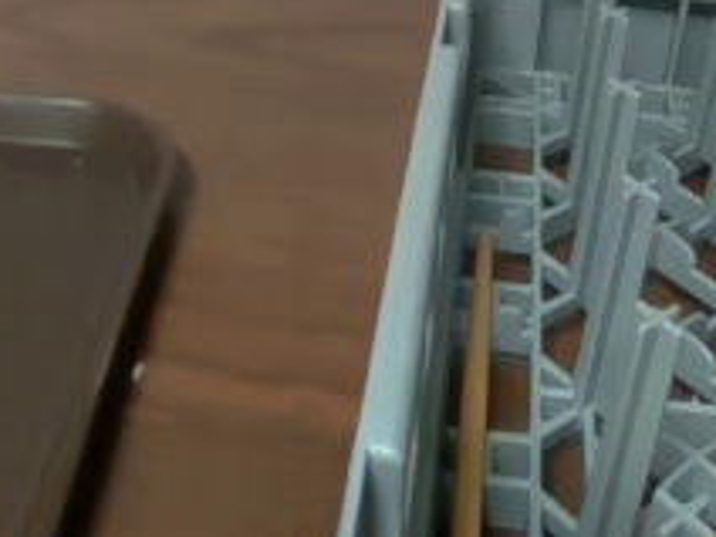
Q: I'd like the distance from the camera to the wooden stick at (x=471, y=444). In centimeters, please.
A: 30.4 cm
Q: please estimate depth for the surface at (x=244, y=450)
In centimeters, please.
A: 33.1 cm
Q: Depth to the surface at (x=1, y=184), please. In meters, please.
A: 0.428 m
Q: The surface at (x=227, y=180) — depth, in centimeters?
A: 43.9 cm
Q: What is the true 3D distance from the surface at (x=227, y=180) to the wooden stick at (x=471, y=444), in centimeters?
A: 17.8 cm
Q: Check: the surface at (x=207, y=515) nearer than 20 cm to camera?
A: Nope
